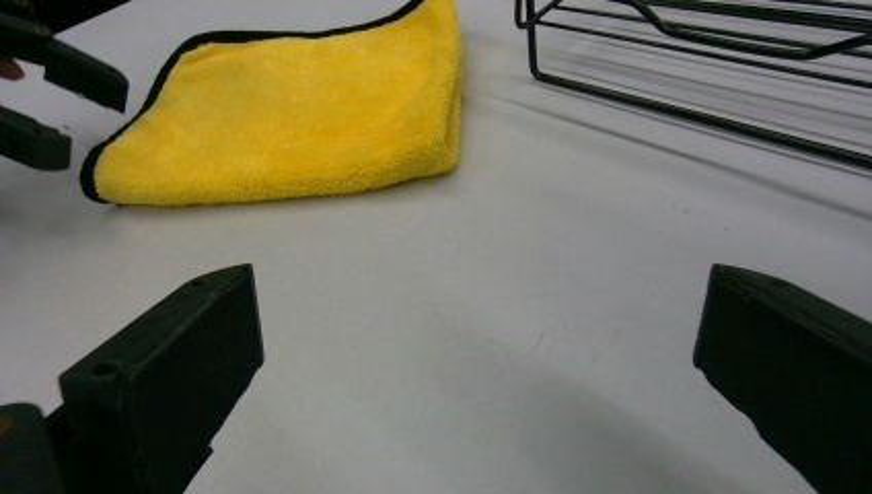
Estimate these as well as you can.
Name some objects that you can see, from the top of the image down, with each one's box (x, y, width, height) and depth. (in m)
yellow towel: [80, 0, 383, 206], 0.260 m
black wire rack: [514, 0, 358, 171], 0.217 m

